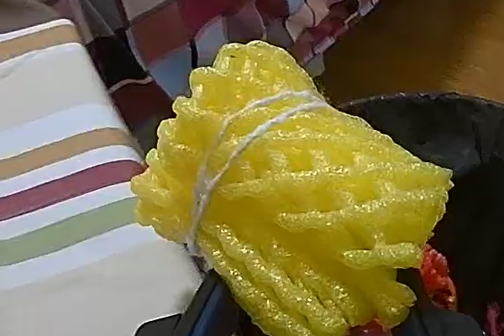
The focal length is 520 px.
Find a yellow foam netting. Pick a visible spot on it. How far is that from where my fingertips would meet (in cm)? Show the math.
Where the fingertips would meet: pixel (307, 282), depth ≈ 13.1 cm
Yellow foam netting: pixel (293, 199), depth ≈ 9.7 cm
Ahead = object depth − fingertip depth = 9.7 − 13.1 = -3.4 cm
Right of the fingertips ≈ -0.2 cm
Down from the fingertips ≈ -2.5 cm
Total distance = √(ahead² + right² + down²) = √((-3.4)² + (-0.2)² + (-2.5)²) = 4.2 cm
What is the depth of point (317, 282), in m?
0.097
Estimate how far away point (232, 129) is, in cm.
10.3
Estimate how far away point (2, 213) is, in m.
0.161
